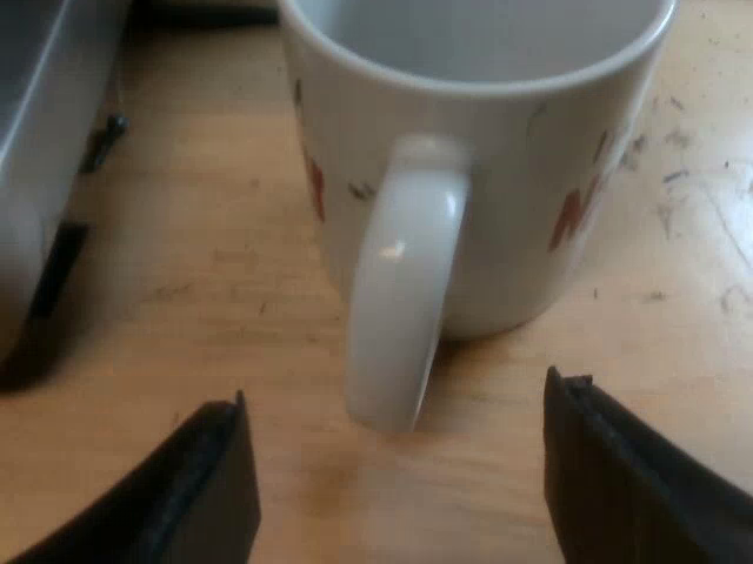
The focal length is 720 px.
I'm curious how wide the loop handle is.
0.017 m
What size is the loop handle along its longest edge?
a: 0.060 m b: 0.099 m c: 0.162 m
a: 0.060 m
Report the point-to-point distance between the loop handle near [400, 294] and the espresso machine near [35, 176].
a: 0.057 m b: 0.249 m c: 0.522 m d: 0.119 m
d: 0.119 m
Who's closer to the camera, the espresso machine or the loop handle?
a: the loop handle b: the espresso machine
a: the loop handle
